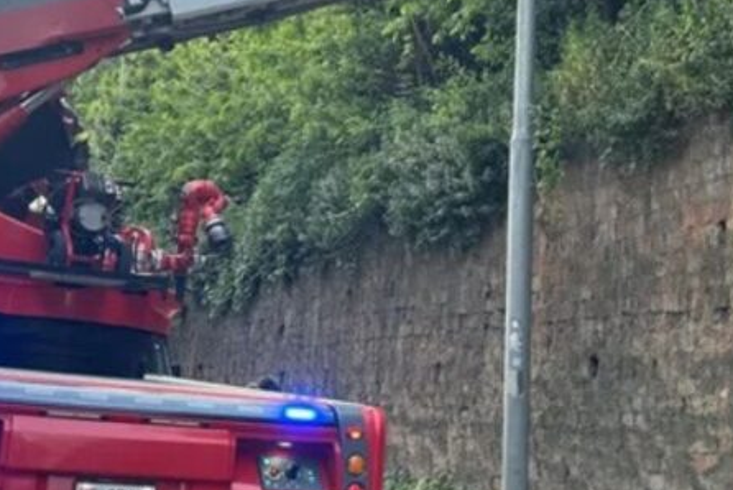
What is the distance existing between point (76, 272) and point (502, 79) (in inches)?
464

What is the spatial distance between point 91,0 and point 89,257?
1.57 metres

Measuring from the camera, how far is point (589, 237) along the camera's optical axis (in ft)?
51.3

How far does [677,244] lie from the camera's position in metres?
14.0

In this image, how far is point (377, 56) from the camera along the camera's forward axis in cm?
2276

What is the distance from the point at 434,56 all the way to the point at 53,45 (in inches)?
562

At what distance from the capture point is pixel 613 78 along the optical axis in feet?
50.0

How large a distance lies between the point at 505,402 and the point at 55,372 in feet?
27.6

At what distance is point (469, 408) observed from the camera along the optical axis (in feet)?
59.6

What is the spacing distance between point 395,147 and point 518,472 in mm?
6580

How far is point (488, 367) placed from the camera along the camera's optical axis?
17803 millimetres

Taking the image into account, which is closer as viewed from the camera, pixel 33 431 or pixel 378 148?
pixel 33 431

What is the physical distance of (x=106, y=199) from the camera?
7.96 m

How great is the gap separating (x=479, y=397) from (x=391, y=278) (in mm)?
3232

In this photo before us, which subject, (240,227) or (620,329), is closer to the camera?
(620,329)

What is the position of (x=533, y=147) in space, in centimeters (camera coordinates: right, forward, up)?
(177, 1571, 104)

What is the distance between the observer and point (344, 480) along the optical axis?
6254 mm

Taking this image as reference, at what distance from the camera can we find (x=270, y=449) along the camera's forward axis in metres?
6.25

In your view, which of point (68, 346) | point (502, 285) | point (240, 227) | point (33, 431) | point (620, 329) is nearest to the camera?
point (33, 431)

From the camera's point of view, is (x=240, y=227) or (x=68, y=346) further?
(x=240, y=227)

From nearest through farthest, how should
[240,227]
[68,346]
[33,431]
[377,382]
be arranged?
[33,431] < [68,346] < [377,382] < [240,227]

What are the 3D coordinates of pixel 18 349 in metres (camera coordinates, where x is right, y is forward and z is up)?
(-1.82, 7.72, -0.55)

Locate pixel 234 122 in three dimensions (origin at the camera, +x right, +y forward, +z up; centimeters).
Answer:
(-241, 2668, 222)
